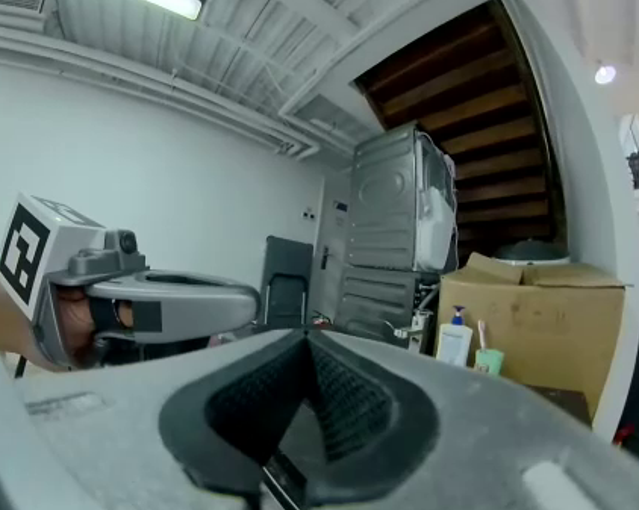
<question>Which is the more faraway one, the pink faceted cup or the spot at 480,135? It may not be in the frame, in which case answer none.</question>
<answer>none</answer>
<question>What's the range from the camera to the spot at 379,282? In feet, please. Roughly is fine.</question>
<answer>approx. 4 feet</answer>
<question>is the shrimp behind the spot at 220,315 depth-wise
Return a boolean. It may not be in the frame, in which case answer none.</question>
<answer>none</answer>
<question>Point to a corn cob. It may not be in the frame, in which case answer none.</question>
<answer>none</answer>
